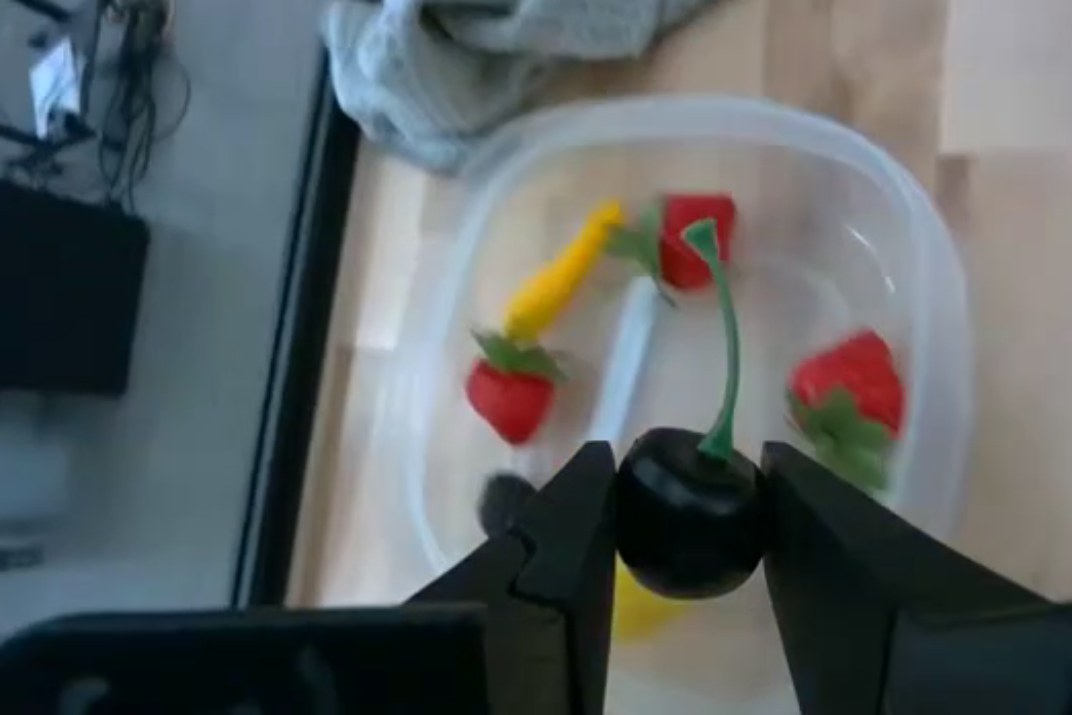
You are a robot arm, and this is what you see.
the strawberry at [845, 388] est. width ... 29 millimetres.
